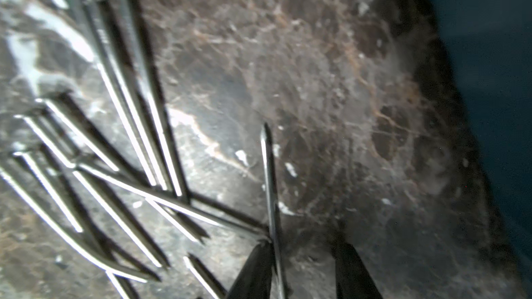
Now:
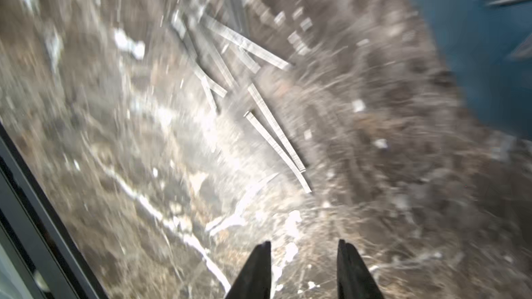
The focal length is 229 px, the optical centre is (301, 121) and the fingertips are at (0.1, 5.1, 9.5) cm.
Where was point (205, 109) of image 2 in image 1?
[111, 297]
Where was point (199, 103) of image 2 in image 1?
[99, 289]
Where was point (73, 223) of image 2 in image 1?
out of view
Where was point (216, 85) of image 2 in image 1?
[125, 268]
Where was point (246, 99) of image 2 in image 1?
[185, 282]
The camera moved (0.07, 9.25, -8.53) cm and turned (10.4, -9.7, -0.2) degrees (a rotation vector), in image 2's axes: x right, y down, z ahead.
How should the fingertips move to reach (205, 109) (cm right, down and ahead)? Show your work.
In image 1: (111, 297)
Lens distortion: small
With the camera's turn undone = (111, 297) rotated by (-10.4, 9.7, 0.2) degrees = (144, 344)
Shift in y = 344 - 109 = 235 px
Pixels from centre = 344 - 121 = 223 px
Depth = (focal length × move down - pixels from centre × move ahead) / shift = (229 × 9.25 - 223 × (-8.53)) / 235 = (2118.25 - (-1902.19)) / 235 = 4020.44 / 235 = 17.1 cm
Right of the camera = (x - centre x) × depth / focal length = (205 - 301) × 17.1 / 229 = -7.2 cm
Down from the camera = (y - centre y) × depth / focal length = (109 - 121) × 17.1 / 229 = -0.9 cm
Offset = (right, down, depth) - fingertips = (-7.2, -0.9, 17.1) - (0.1, 5.1, 9.5) = (-7.3, -6.0, 7.6) cm
If I closed now, would that point be between the fingertips? no
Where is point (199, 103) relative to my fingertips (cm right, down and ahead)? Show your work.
In image 1: (99, 289)
Lens distortion: small
With the camera's turn undone = (99, 289) rotated by (-10.4, 9.7, 0.2) degrees = (135, 333)
Shift in y = 333 - 103 = 230 px
Pixels from centre = 333 - 121 = 212 px
Depth = (focal length × move down - pixels from centre × move ahead) / shift = (229 × 9.25 - 212 × (-8.53)) / 230 = (2118.25 - (-1808.36)) / 230 = 3926.61 / 230 = 17.1 cm
Right of the camera = (x - centre x) × depth / focal length = (199 - 301) × 17.1 / 229 = -7.6 cm
Down from the camera = (y - centre y) × depth / focal length = (103 - 121) × 17.1 / 229 = -1.3 cm
Offset = (right, down, depth) - fingertips = (-7.6, -1.3, 17.1) - (0.1, 5.1, 9.5) = (-7.7, -6.4, 7.6) cm
If I closed now, would that point be between the fingertips? no
